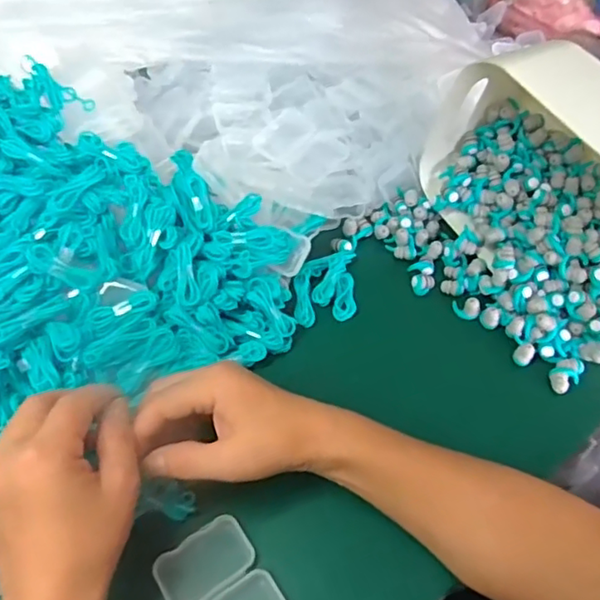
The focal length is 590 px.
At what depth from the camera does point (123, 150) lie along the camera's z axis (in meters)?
0.476

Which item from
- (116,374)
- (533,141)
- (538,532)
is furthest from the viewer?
(533,141)

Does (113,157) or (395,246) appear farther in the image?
(395,246)

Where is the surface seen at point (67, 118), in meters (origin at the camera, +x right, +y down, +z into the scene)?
(-0.177, -0.140, 0.460)

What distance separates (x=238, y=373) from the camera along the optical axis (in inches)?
14.16

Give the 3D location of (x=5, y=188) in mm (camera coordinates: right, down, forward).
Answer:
(-208, -79, 432)

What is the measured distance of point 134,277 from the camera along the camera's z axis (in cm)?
45.0

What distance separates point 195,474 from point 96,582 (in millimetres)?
71

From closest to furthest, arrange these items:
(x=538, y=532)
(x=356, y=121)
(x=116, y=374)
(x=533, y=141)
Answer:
(x=538, y=532), (x=116, y=374), (x=533, y=141), (x=356, y=121)

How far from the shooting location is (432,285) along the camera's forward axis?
20.09 inches

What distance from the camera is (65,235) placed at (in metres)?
0.427

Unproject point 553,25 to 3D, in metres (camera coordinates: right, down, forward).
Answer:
(0.337, -0.365, 0.750)

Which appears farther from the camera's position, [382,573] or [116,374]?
[116,374]

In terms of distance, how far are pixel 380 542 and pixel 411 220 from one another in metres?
0.289

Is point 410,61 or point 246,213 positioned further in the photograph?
point 410,61

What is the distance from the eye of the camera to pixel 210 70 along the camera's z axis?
0.608 meters

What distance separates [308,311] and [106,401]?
0.619 feet

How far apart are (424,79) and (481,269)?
0.210 metres

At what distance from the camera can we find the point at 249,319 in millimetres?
465

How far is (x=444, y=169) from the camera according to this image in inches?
21.45

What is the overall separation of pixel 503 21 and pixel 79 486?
0.800 metres

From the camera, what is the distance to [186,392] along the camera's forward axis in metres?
0.355

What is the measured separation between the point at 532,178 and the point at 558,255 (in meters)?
0.074
